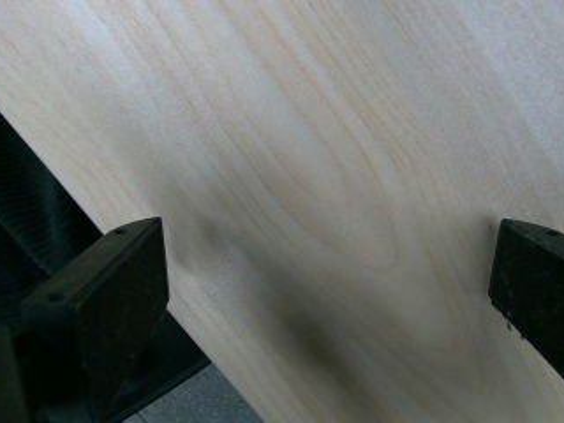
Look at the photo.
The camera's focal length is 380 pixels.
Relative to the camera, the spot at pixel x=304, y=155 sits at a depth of 10.0 centimeters.
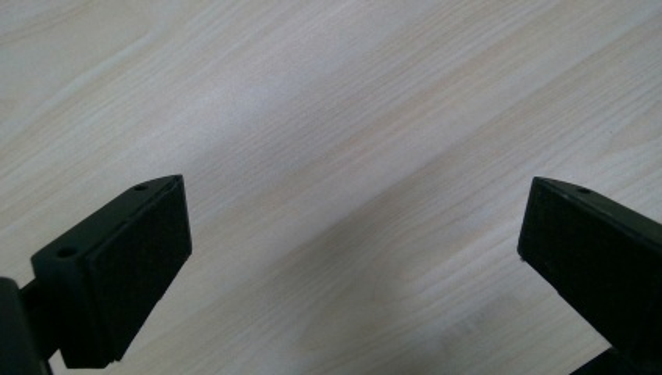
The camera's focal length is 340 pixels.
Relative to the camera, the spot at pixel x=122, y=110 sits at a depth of 15.9 centimeters.
